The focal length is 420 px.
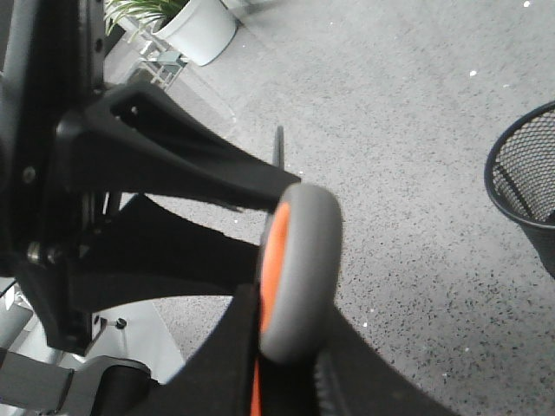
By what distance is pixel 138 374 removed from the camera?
0.472 m

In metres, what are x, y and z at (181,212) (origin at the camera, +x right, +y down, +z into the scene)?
(-0.163, 0.023, 0.699)

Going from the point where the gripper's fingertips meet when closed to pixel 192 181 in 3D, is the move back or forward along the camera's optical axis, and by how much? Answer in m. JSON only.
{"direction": "forward", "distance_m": 0.022}

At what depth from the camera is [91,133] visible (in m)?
0.132

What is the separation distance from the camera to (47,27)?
12.4 centimetres

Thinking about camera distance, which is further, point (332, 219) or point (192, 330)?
point (192, 330)

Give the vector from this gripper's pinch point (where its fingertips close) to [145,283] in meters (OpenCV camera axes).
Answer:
(-0.055, 0.002, 0.052)

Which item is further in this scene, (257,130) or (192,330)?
(257,130)

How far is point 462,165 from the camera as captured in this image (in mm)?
390

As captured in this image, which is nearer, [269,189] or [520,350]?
[269,189]

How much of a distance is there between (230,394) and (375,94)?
0.510 metres

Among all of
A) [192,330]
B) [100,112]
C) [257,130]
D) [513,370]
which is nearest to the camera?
[100,112]

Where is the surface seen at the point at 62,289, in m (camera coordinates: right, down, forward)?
(-0.088, 0.036, 0.173)

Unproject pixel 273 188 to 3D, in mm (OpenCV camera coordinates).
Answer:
(-3, -4, 146)

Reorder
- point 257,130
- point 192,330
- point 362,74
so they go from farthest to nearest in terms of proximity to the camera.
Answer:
point 257,130 > point 362,74 > point 192,330

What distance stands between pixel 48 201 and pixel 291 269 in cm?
10.9

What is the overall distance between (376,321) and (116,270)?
0.250m

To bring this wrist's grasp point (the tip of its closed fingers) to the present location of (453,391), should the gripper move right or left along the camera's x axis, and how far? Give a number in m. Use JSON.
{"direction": "right", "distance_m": 0.117}

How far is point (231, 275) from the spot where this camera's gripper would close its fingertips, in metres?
0.059

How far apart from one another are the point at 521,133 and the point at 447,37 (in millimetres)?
290

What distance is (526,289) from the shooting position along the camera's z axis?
0.297 metres

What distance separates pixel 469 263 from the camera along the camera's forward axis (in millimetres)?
334

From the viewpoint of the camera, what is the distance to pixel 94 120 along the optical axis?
132 millimetres

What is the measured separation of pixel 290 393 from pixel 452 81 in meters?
0.448

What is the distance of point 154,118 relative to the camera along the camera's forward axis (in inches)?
5.62

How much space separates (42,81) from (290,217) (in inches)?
3.72

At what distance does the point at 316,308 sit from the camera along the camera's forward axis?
7.4 cm
